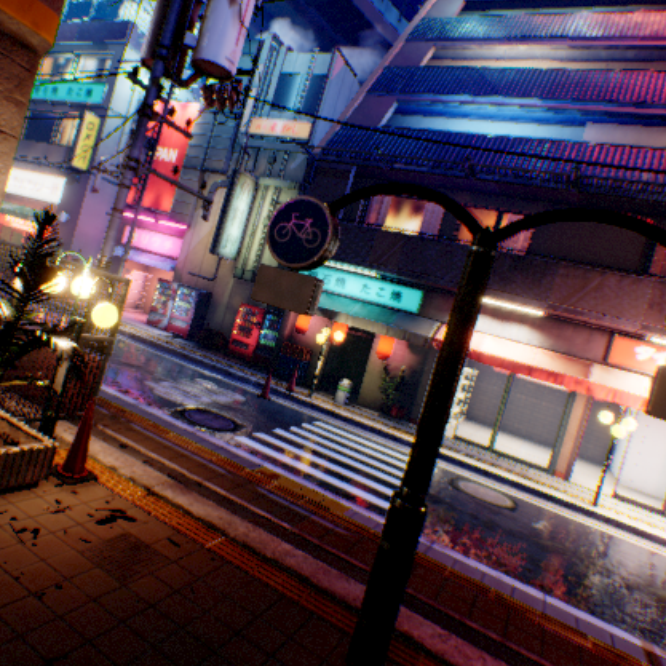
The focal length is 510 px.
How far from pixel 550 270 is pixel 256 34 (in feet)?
123

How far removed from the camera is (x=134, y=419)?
326 inches

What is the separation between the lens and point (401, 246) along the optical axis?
49.3 feet

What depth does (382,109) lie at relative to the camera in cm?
1738

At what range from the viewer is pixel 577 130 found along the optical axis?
16.5 meters

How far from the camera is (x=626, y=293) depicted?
42.4 feet

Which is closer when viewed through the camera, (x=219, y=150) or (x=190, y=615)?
(x=190, y=615)

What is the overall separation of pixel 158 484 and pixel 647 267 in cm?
1377

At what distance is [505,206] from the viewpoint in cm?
1535

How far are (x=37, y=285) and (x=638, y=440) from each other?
17.2m

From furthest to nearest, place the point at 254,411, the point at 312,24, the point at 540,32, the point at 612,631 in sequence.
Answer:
the point at 312,24, the point at 540,32, the point at 254,411, the point at 612,631

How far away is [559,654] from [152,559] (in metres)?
4.06

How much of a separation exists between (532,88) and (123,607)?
17.8m

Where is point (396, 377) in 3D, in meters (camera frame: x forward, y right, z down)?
(16.63, 1.93, 1.37)

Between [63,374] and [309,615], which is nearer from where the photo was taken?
[309,615]

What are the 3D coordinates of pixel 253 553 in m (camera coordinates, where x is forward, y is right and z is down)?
(4.92, -0.79, 2.08)

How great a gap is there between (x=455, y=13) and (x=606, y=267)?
13813 mm

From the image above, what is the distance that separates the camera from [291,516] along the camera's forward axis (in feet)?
21.4

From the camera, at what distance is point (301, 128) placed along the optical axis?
19551 mm

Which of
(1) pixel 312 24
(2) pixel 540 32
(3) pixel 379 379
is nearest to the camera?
(3) pixel 379 379

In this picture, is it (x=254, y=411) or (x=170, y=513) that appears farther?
(x=254, y=411)

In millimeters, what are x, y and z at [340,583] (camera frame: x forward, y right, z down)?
(4829, 42, 2275)

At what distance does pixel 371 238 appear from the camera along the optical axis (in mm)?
15381
